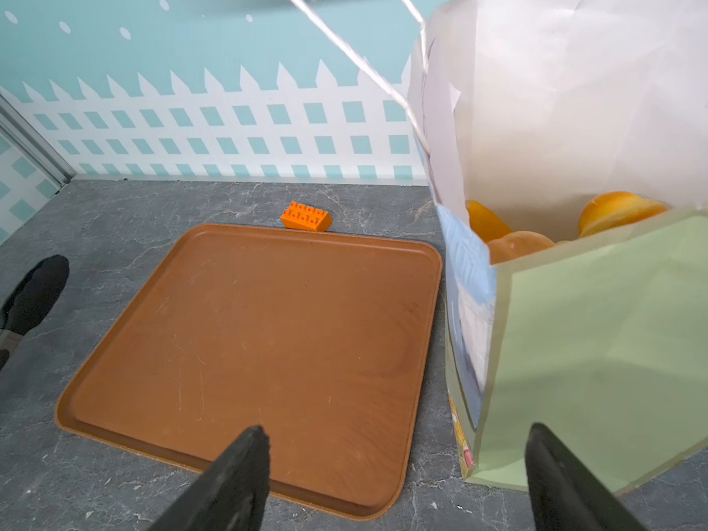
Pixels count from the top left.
pixel (183,488) observed depth	337 mm
distance from pixel (509,108) to pixel (478,15)	65 mm
pixel (509,108) vs pixel (62,527) nearer	Pixel (509,108)
estimated depth of pixel (494,414)	151 mm
